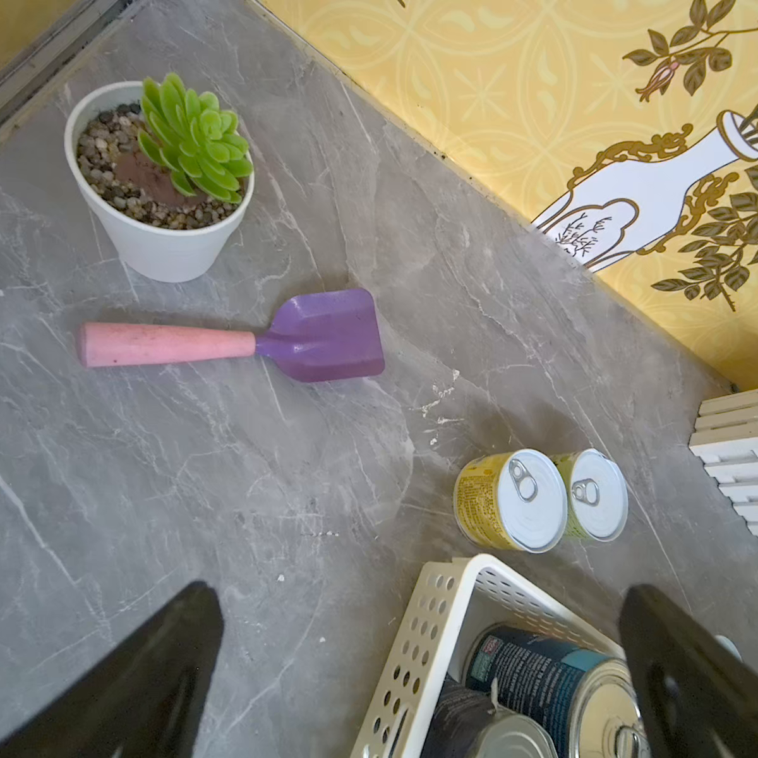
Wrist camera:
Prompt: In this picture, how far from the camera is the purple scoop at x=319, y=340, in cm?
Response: roughly 33.9 cm

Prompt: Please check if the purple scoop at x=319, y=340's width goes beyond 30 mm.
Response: yes

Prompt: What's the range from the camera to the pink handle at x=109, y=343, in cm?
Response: roughly 25.1 cm

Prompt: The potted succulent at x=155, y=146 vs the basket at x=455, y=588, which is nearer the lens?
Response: the potted succulent

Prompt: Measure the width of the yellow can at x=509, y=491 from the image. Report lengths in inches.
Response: roughly 3.7 in

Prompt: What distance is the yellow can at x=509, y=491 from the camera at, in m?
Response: roughly 0.333 m

